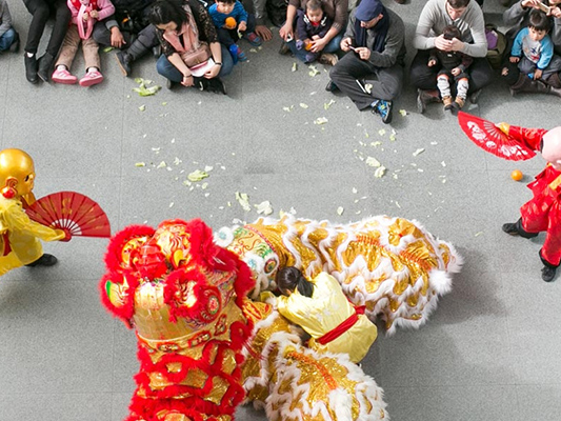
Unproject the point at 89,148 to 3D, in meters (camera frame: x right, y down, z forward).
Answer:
(-1.18, -0.38, 7.32)

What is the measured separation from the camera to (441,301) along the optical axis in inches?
258

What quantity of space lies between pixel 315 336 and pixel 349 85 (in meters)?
2.22

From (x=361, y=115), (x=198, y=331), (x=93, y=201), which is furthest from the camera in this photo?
(x=361, y=115)

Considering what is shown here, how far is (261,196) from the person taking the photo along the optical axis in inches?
277

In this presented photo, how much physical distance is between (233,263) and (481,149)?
270cm

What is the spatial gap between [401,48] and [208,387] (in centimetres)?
306

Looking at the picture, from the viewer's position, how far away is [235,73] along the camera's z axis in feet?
25.4

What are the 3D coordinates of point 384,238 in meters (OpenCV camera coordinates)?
(0.56, 0.15, 6.33)

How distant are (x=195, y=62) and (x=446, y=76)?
1599mm

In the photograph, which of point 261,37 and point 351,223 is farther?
point 261,37

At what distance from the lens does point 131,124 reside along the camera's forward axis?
7457 mm

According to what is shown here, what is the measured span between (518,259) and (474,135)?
1.06 meters

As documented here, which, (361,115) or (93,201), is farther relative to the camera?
(361,115)

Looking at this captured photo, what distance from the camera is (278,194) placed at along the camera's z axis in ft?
23.1

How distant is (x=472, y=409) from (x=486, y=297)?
2.39ft

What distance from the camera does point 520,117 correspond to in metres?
7.47

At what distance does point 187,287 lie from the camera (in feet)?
16.2

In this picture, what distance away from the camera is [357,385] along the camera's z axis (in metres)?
5.75

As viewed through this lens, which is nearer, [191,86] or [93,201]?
[93,201]

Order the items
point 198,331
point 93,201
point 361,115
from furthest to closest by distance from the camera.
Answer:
point 361,115 → point 93,201 → point 198,331

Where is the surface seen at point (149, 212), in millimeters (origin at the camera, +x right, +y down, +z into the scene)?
(-770, 10, 6966)

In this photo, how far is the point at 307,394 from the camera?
5.69m
